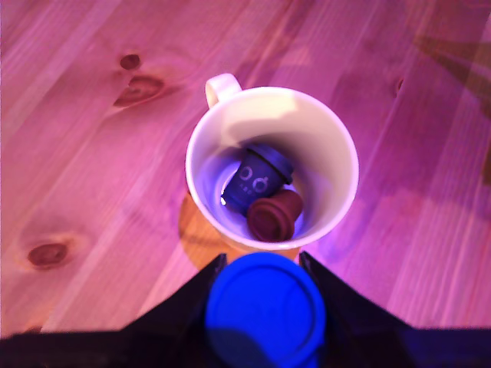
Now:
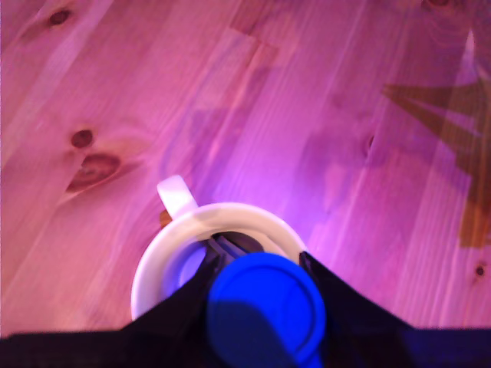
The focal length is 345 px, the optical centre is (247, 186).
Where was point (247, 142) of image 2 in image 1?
[282, 76]
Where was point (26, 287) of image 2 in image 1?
[71, 185]
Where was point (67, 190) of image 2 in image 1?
[114, 104]
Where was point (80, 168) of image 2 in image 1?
[127, 86]
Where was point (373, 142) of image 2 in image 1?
[402, 86]
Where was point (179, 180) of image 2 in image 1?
[228, 76]
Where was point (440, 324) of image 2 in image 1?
[461, 252]
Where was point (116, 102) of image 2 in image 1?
[163, 32]
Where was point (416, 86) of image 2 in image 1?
[444, 39]
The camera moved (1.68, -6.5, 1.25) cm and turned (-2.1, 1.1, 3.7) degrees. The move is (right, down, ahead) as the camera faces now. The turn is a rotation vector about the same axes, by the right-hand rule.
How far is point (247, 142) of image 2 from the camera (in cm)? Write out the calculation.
Same point in image 1: (282, 76)
Lens distortion: small
With the camera's turn undone = (282, 76) rotated by (2.1, -1.1, -3.7) degrees = (268, 60)
Disparity in y = 60 - 142 = -82 px
Pixels from centre = 60 - 186 = -126 px
Depth = (focal length * move down - pixels from centre * move ahead) / disparity = (345 * (-6.5) - (-126) * 1.25) / (-82) = (-2242.5 - (-157.5)) / (-82) = -2085 / (-82) = 25.4 cm
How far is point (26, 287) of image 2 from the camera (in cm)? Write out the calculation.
Same point in image 1: (71, 185)
Lens distortion: small
With the camera's turn undone = (71, 185) rotated by (2.1, -1.1, -3.7) degrees = (62, 184)
Disparity in y = 184 - 287 = -103 px
Pixels from centre = 184 - 186 = -2 px
Depth = (focal length * move down - pixels from centre * move ahead) / disparity = (345 * (-6.5) - (-2) * 1.25) / (-103) = (-2242.5 - (-2.5)) / (-103) = -2240 / (-103) = 21.7 cm
